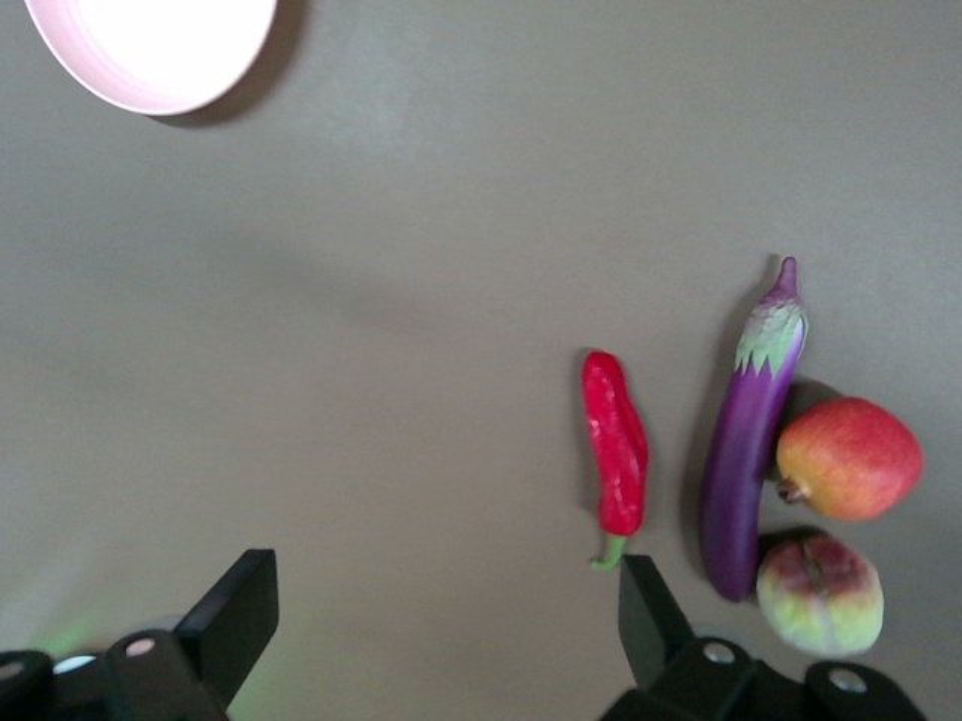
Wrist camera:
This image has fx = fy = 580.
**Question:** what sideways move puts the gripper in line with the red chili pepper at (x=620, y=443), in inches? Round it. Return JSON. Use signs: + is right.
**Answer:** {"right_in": 4}

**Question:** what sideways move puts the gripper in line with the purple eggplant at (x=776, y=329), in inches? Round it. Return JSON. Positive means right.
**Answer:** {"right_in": 8}

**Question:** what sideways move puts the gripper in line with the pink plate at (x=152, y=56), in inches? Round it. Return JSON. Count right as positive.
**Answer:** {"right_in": -9}

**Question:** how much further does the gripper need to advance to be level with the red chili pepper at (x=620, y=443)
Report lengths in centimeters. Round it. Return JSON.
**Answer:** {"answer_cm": 24}

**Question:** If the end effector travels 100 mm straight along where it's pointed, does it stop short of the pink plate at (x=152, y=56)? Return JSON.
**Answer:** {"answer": true}

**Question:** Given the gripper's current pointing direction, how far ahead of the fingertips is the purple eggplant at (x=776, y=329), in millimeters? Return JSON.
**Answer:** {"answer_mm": 213}

